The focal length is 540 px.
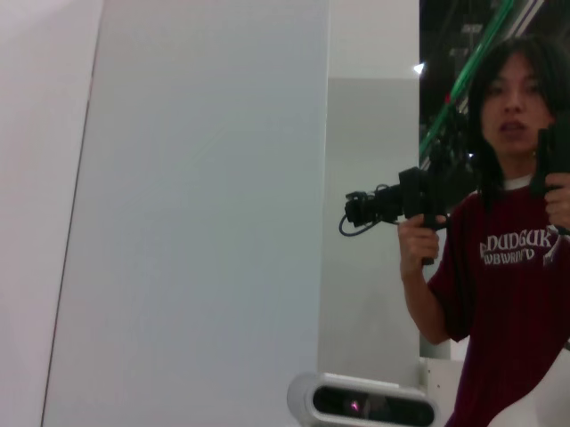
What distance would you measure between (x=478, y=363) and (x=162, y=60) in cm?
81.8

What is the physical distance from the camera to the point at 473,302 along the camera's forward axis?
1.128 meters

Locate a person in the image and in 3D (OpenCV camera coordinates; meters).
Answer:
[508, 267], at (0.443, 0.100, 1.060)

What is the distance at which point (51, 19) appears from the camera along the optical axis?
29.39 inches

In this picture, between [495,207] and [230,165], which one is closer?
[230,165]

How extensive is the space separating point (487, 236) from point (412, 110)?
1.017 metres

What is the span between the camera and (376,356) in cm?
176.3

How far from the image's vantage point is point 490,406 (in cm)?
104.1

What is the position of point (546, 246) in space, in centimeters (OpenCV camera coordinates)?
(49.6, 5.7, 101.8)

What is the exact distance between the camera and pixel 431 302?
1135mm

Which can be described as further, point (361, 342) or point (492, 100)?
point (361, 342)

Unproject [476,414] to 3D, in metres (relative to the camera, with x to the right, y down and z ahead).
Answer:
(0.381, 0.384, 1.055)

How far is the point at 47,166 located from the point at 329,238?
1.249 meters

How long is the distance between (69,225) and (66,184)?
62 millimetres

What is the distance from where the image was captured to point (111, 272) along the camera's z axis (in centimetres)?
79.7

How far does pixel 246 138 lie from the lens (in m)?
0.852

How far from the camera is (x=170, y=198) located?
0.826 metres

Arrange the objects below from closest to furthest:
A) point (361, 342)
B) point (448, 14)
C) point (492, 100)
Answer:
point (492, 100) < point (361, 342) < point (448, 14)
